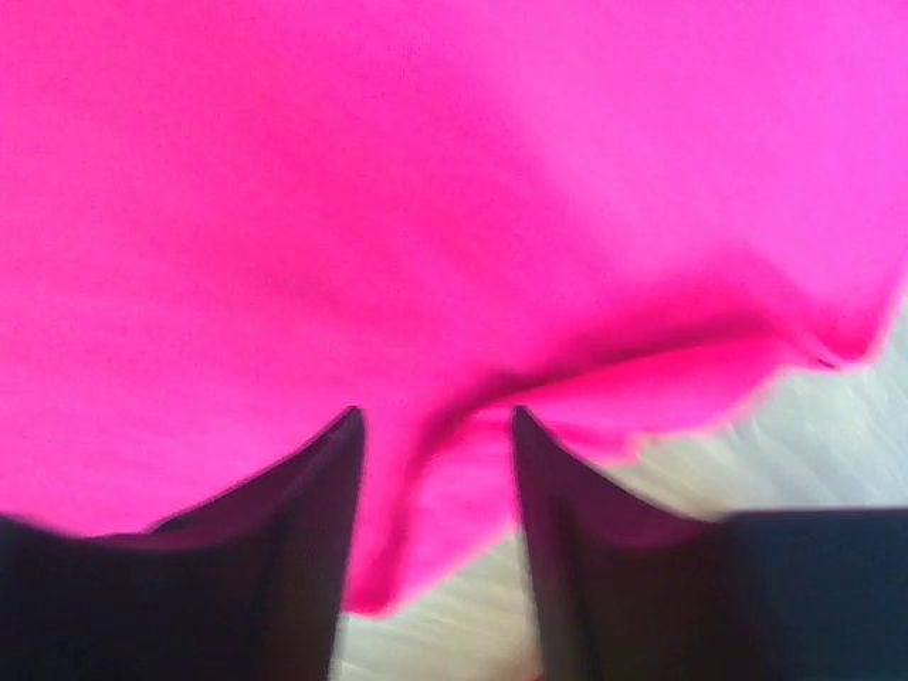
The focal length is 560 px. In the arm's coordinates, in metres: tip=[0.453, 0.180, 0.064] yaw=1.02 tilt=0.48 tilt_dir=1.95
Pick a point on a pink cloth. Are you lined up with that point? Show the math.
Pink cloth: at (285, 212)
Spot straight below the gripper: (400, 343)
Gap right in the image ~ -0.030 m
Gap up in the image ~ 0.047 m
Image right, in the arm's axes = (cos(yaw), sin(yaw)) = (cos(1.02), sin(1.02)) = (0.523, 0.852)
Image up, in the arm's axes = (-sin(yaw), cos(yaw)) = (-0.852, 0.523)
Move = gap right * image right + gap up * image up = -0.030 * (0.523, 0.852) + 0.047 * (-0.852, 0.523) = (-0.056, -0.001) m
Target = tip + move = (0.453, 0.180) + (-0.056, -0.001) = (0.397, 0.179) m
Length of the move = sqrt((-0.056)**2 + (-0.001)**2) = 0.056 m
Lined up (within 0.02 m)? 0.056 >= 0.02, so no
